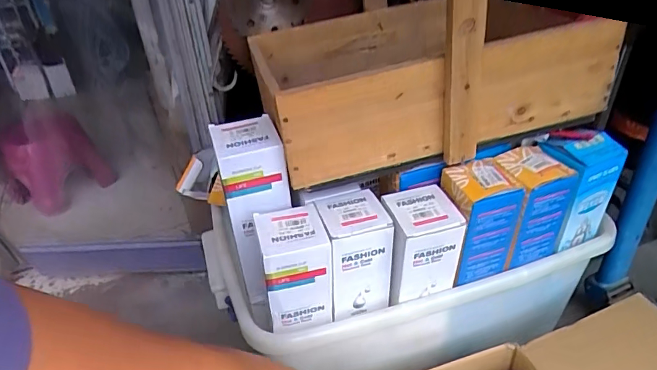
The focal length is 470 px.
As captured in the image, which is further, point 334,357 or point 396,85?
point 334,357

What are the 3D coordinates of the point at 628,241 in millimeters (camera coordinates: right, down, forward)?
(508, 96, 788)

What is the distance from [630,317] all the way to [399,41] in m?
0.55

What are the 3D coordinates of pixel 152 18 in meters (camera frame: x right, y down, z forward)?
(-0.351, -0.331, 0.928)

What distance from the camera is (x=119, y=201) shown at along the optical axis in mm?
1405

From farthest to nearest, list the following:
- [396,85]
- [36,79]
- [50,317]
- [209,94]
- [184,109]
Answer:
[36,79], [184,109], [209,94], [396,85], [50,317]

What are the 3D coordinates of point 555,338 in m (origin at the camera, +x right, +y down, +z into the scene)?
(0.309, 0.208, 0.634)

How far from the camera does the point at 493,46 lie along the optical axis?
51.1cm

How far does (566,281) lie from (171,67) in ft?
2.63

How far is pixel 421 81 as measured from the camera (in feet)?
1.71

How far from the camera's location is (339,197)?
0.59 meters

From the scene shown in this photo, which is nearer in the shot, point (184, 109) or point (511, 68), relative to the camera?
point (511, 68)

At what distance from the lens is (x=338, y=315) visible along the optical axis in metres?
0.60

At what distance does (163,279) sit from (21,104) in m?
1.46

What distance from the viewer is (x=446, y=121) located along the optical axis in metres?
0.56

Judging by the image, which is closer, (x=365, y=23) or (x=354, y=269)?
(x=354, y=269)

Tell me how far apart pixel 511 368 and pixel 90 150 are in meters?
1.24

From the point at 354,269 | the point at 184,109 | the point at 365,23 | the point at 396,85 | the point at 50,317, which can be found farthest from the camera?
the point at 184,109

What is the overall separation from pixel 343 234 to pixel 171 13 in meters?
0.56

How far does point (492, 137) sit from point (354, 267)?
23.9cm

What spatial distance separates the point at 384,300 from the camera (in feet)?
2.00

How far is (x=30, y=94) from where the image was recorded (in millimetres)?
2027

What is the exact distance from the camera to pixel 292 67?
800mm
